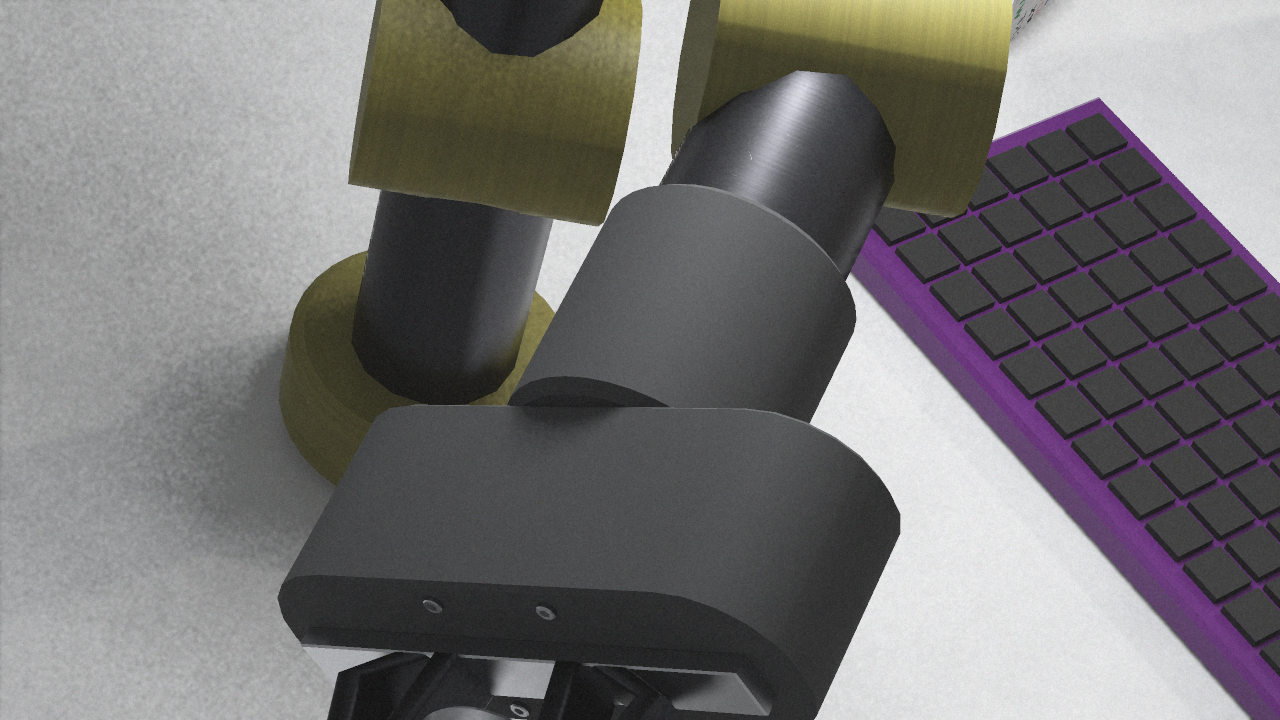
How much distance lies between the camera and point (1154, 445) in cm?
120.9

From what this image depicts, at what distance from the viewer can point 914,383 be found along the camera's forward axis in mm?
1230

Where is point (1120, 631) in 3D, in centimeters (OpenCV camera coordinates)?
(15.4, 8.7, 117.6)

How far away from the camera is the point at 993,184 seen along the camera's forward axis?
1276 mm

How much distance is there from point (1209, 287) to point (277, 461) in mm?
334

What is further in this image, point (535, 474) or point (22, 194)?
point (22, 194)

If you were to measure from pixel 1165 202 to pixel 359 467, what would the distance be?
475 millimetres

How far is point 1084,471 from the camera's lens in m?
1.20

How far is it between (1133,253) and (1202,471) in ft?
0.32

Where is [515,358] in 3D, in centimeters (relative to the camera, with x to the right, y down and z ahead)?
(-3.9, 0.0, 114.6)

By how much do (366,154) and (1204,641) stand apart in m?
0.32

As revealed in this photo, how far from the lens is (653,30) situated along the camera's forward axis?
1318 millimetres

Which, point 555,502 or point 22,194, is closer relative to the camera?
point 555,502

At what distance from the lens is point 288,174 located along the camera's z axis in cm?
123.6

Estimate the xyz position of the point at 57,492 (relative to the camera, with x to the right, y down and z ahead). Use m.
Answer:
(-0.179, 0.041, 1.128)

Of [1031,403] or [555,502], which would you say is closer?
[555,502]

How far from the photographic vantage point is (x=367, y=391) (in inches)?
44.63

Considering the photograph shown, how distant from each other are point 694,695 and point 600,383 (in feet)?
0.27

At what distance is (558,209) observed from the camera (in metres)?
1.06

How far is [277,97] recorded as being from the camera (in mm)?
1259
